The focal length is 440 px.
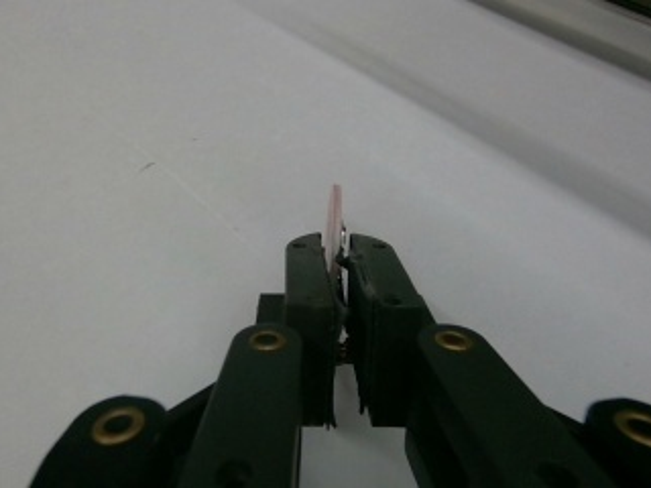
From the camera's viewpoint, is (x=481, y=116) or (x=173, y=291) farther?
(x=481, y=116)

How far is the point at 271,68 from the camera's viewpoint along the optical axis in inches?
6.96

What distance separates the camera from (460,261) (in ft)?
0.439

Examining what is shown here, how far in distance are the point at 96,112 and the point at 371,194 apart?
0.109 m

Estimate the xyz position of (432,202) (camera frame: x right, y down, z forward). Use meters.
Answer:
(0.034, -0.013, 0.145)

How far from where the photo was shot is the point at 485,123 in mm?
163

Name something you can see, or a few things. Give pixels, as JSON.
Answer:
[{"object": "thin pink card", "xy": [334, 218]}]

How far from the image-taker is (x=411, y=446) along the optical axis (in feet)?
0.252

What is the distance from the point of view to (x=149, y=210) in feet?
0.462

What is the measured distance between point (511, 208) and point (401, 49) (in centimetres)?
8.4

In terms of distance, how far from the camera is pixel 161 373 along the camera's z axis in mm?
114

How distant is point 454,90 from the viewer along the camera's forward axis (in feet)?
0.562

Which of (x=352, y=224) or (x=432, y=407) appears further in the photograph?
(x=352, y=224)

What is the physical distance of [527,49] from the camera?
18.4 centimetres

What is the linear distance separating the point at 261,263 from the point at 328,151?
0.049 meters

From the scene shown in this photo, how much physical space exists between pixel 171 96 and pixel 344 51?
7.2 cm

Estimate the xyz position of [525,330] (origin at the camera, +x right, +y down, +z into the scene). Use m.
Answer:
(0.054, 0.024, 0.123)

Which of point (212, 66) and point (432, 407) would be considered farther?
point (212, 66)
